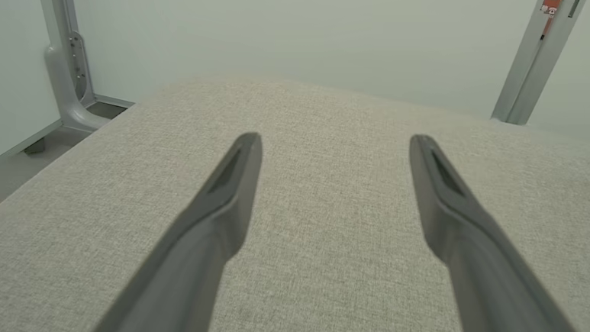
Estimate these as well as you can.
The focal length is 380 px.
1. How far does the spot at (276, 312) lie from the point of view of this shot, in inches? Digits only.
9.0
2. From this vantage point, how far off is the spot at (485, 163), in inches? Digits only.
14.0
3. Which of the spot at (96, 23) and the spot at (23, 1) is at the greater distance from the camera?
spot at (96, 23)
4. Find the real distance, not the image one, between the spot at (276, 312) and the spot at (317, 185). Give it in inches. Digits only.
4.5
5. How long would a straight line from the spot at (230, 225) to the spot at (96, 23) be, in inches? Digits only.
38.2
